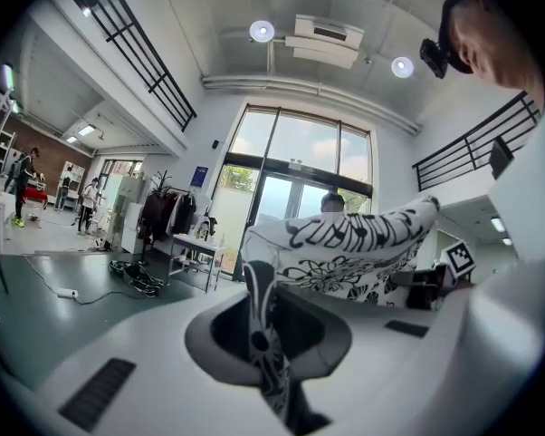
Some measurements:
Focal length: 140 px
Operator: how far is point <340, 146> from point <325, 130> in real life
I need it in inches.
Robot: ~22.7 in
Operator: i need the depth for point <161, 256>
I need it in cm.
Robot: About 234.6 cm from the camera.
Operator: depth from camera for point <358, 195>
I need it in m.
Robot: About 2.814 m.
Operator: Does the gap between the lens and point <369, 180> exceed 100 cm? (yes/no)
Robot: Yes
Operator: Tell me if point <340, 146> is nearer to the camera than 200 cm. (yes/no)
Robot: No
